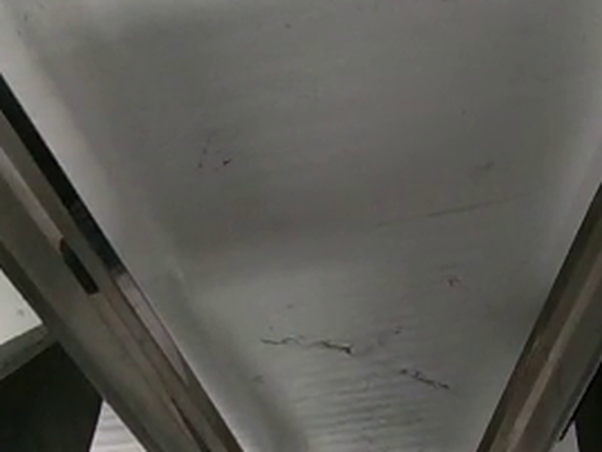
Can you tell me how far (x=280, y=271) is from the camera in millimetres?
142

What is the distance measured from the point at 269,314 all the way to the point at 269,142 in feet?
0.113

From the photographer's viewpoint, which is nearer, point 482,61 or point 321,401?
point 482,61

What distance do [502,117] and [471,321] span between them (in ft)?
0.132

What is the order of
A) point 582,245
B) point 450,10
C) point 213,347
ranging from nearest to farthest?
point 450,10
point 582,245
point 213,347

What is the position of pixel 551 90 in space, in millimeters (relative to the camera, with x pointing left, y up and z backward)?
(-34, 19, -118)

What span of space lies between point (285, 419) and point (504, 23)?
3.43 inches

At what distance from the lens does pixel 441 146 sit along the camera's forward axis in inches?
4.90

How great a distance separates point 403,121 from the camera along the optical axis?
122 millimetres

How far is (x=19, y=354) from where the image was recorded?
123mm

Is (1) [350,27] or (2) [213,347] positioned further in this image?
(2) [213,347]

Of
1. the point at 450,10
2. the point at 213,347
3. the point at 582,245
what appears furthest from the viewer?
the point at 213,347

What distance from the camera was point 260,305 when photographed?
14.7 centimetres

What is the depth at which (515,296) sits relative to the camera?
0.466ft

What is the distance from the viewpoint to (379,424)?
164 millimetres

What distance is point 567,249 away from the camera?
135 millimetres

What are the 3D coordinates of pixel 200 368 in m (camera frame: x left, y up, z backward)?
(0.018, -0.025, -0.157)

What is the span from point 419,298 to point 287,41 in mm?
50

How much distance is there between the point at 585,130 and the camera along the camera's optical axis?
12.1cm

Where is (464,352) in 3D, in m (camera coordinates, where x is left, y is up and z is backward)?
(-0.029, -0.022, -0.151)

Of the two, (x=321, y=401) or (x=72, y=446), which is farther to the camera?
(x=321, y=401)

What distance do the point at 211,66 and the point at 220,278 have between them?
3.9cm

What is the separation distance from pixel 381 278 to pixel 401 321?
0.41 inches
